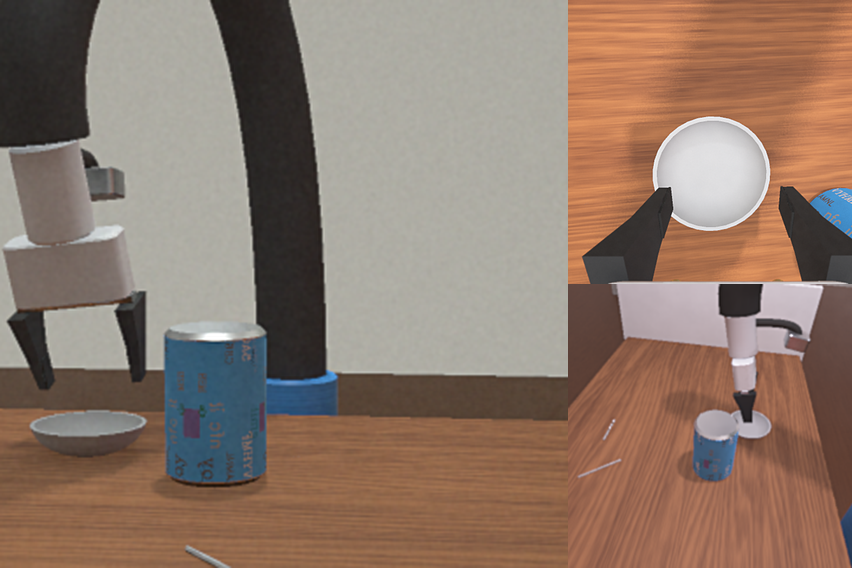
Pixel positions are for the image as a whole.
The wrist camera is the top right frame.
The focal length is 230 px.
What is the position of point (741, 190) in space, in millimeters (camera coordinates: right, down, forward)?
(28, 42, 199)

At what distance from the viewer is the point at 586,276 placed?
0.211 metres

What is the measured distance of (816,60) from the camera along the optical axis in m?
0.194

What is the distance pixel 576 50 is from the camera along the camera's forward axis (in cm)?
18.5

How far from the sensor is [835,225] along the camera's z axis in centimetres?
16.5

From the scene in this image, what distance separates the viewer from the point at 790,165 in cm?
20.5

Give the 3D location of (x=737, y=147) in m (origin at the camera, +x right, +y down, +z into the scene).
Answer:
(0.024, 0.005, 0.195)

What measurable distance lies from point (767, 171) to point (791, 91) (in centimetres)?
7.4

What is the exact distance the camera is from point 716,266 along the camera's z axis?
0.705ft

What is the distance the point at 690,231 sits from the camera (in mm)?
209

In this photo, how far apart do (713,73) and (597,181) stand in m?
0.134

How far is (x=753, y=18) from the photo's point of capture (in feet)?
0.614

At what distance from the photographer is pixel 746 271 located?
217 mm

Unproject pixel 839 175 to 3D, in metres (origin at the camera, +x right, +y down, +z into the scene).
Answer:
(0.121, 0.031, 0.208)
